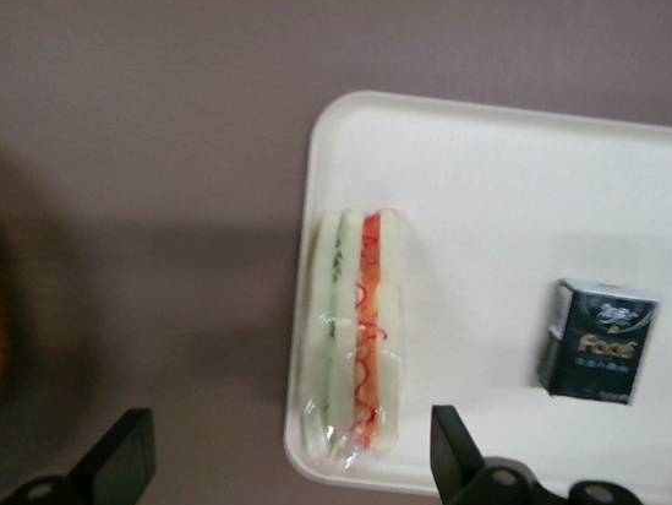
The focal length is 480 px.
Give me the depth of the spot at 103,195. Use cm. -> 31.5 cm
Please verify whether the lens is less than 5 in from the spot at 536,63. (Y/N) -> N
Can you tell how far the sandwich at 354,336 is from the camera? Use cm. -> 25.0 cm
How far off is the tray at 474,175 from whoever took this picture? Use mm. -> 295 mm
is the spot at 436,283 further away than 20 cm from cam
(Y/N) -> Y
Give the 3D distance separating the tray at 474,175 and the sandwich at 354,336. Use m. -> 0.129 m
